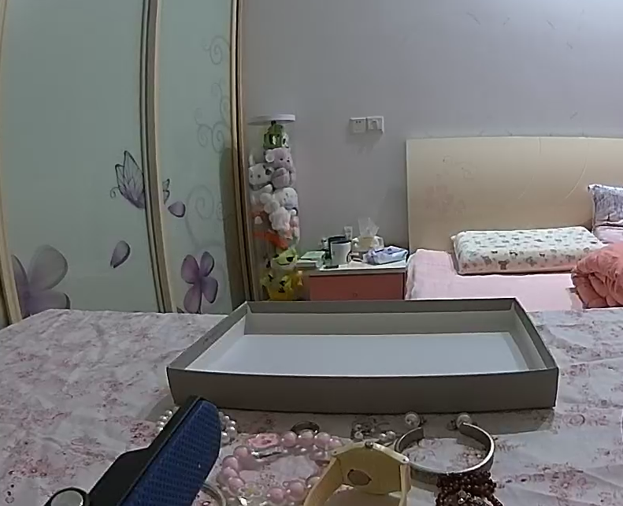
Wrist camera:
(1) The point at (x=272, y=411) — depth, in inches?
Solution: Approx. 15.4in
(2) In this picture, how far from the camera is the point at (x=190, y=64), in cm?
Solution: Approx. 202.0cm
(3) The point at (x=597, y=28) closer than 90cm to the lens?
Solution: Nope
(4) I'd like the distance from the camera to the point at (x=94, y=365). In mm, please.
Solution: Approx. 514mm
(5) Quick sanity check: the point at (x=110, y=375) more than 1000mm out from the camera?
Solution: Nope
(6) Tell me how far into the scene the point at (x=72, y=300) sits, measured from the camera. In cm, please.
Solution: Approx. 134.1cm
